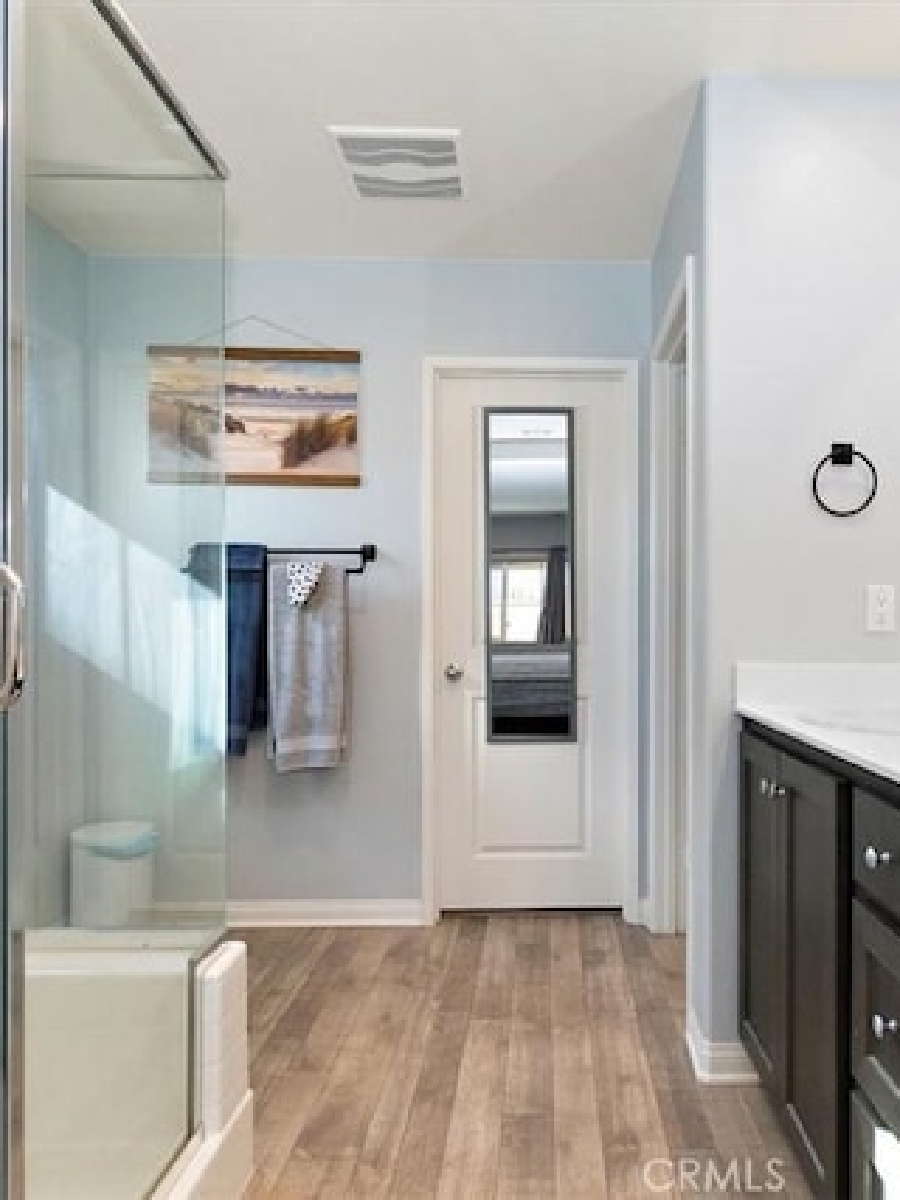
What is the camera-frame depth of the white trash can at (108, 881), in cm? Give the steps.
Opposite edges: (113, 820), (113, 929)
Physical size parallel to the image plane ≈ 23.8 cm
Apparent size = 929 − 820 = 109 px
Focal length ≈ 890 px
Distance = focal length × physical size / apparent size = 890 × 23.8 / 109 = 194.3 cm
